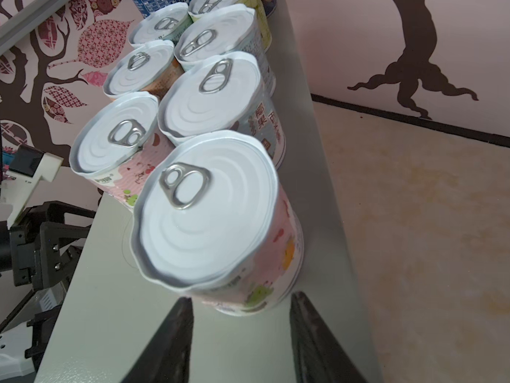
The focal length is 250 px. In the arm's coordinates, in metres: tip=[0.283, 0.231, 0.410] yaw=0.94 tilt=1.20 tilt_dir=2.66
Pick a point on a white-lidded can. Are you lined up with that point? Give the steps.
White-lidded can: pixel (217, 241)
Going straight down, the gripper lands at: (269, 329)
Offset right in the picture ≈ -0.002 m
Offset up in the picture ≈ 0.018 m
Picture right, in the arm's axes = (cos(yaw), sin(yaw)) = (cos(0.94), sin(0.94)) = (0.590, 0.808)
Picture up, in the arm's axes = (-sin(yaw), cos(yaw)) = (-0.808, 0.590)
Move = offset right × picture right + offset up × picture up = -0.002 × (0.590, 0.808) + 0.018 × (-0.808, 0.590) = (-0.016, 0.009) m
Goal = tip + move = (0.283, 0.231) + (-0.016, 0.009) = (0.267, 0.240) m
Length of the move = √((-0.016)² + 0.009²) = 0.018 m
Lined up (within 0.02 m)? 0.018 < 0.02, so yes
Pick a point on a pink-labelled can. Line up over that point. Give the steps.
Pink-labelled can: pixel (121, 146)
Going straight down, the gripper lands at: (269, 329)
Offset right in the picture ≈ -0.077 m
Offset up in the picture ≈ 0.094 m
Picture right, in the arm's axes = (cos(yaw), sin(yaw)) = (cos(0.94), sin(0.94)) = (0.590, 0.808)
Picture up, in the arm's axes = (-sin(yaw), cos(yaw)) = (-0.808, 0.590)
Move = offset right × picture right + offset up × picture up = -0.077 × (0.590, 0.808) + 0.094 × (-0.808, 0.590) = (-0.121, -0.007) m
Goal = tip + move = (0.283, 0.231) + (-0.121, -0.007) = (0.162, 0.224) m
Length of the move = √((-0.121)² + (-0.007)²) = 0.121 m
Lined up already (within 0.02 m)? 0.121 ≥ 0.02, so no
